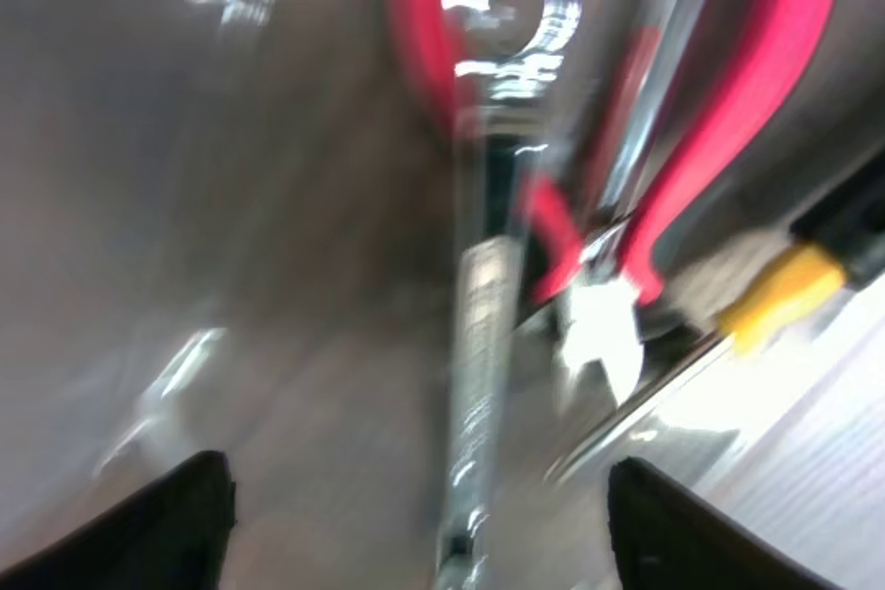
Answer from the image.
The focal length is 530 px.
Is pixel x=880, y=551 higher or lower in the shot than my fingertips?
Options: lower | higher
lower
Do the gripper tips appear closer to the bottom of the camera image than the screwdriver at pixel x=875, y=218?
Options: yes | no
yes
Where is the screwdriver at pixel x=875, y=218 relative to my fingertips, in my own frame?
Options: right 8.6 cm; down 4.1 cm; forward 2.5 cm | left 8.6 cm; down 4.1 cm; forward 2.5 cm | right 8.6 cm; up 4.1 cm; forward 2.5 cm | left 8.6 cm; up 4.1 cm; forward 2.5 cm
right 8.6 cm; up 4.1 cm; forward 2.5 cm
